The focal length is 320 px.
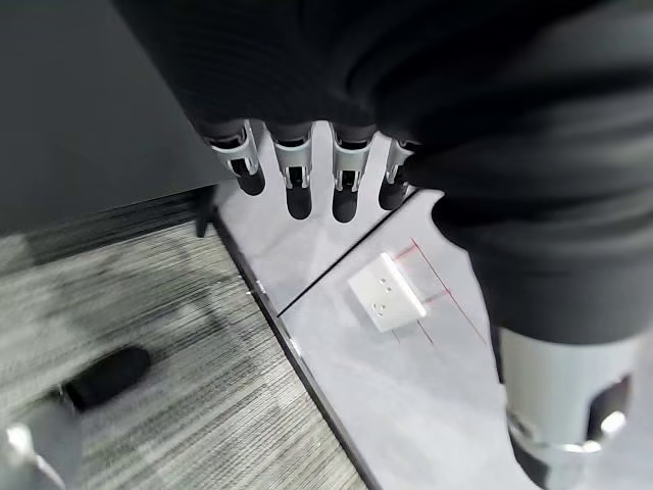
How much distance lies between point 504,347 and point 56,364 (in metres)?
0.693

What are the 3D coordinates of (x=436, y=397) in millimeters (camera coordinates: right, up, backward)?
(146, -189, -451)

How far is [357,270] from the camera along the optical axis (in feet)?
1.597

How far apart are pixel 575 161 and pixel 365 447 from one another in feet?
2.534

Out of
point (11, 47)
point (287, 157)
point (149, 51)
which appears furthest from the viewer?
point (11, 47)

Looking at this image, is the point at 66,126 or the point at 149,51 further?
the point at 66,126

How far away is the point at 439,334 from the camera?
0.403 m

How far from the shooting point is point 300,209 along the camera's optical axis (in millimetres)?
193

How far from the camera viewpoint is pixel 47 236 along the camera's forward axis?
60.2 centimetres

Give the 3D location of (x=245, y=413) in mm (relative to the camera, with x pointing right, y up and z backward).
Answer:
(-172, -295, -629)

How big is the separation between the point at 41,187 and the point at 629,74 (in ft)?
1.380

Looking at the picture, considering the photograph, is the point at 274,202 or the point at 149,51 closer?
the point at 149,51

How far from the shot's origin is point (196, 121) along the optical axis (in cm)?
10.1

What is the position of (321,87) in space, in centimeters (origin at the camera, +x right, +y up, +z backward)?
(-0.2, 3.9, -7.0)

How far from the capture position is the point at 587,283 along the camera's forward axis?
54 millimetres

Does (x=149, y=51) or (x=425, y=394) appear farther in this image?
(x=425, y=394)

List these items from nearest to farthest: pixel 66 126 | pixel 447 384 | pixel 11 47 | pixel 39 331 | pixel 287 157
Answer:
pixel 287 157 < pixel 11 47 < pixel 66 126 < pixel 447 384 < pixel 39 331

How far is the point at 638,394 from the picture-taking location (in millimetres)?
254

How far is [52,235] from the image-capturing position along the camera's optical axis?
0.605m

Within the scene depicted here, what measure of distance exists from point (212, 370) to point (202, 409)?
72 mm

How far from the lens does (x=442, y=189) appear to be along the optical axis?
0.064 meters

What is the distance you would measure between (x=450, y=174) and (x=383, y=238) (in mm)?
362

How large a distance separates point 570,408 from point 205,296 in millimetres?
699
